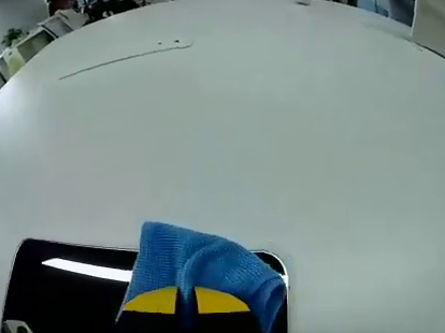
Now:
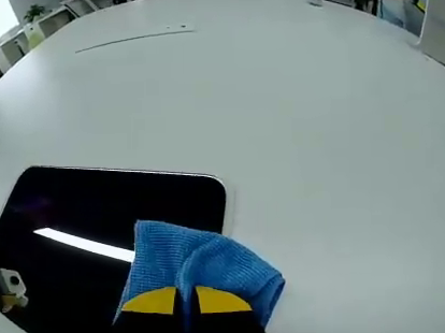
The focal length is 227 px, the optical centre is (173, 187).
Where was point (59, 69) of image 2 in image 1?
[42, 100]
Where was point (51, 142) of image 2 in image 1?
[44, 197]
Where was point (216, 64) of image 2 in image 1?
[223, 86]
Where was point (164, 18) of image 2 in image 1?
[150, 33]
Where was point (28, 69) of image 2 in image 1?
[9, 100]
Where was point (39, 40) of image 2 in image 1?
[19, 65]
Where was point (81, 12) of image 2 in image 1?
[59, 32]
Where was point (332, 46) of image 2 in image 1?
[334, 51]
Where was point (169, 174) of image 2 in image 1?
hidden
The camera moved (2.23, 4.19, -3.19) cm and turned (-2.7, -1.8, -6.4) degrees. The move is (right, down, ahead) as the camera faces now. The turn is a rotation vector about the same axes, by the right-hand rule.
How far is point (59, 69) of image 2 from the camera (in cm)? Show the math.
Same point in image 1: (42, 100)
Lens distortion: too large to triangulate
Depth by eye: about 40.4 cm
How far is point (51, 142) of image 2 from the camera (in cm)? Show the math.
Same point in image 1: (44, 197)
Lens distortion: too large to triangulate
Depth by eye: about 25.0 cm
